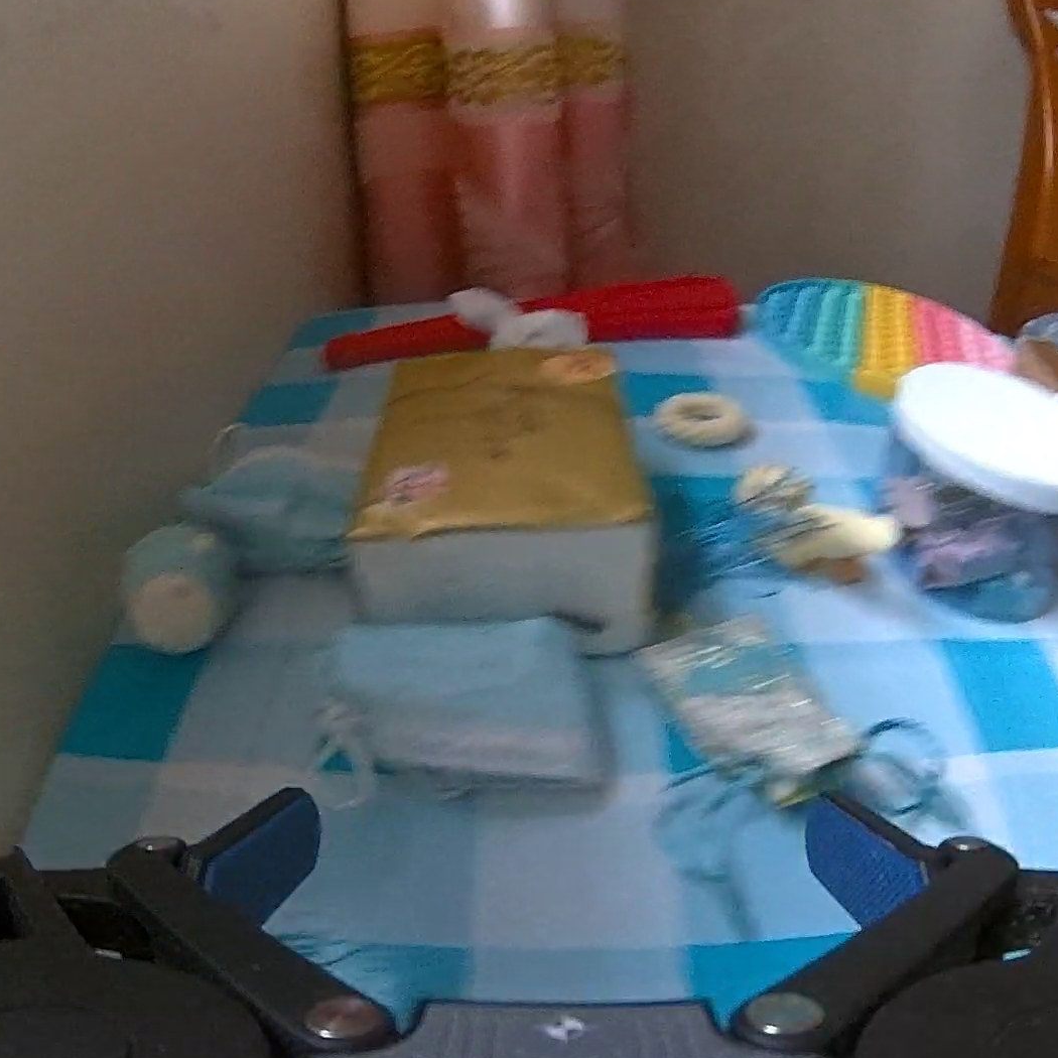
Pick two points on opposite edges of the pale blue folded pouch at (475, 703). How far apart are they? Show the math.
True size ≈ 7.9 cm
Edges: (333, 703), (597, 703)
Apparent size = 597 - 333 = 264 px
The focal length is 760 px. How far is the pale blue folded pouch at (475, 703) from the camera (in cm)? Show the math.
Depth = focal length × true size / apparent size = 760 × 7.9 / 264 = 22.7 cm
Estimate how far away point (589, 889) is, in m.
0.200
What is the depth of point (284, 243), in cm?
44.8
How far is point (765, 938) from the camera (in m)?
0.187
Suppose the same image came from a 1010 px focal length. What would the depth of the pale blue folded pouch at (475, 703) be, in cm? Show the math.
Depth = focal length × true size / apparent size = 1010 × 7.9 / 264 = 30.2 cm
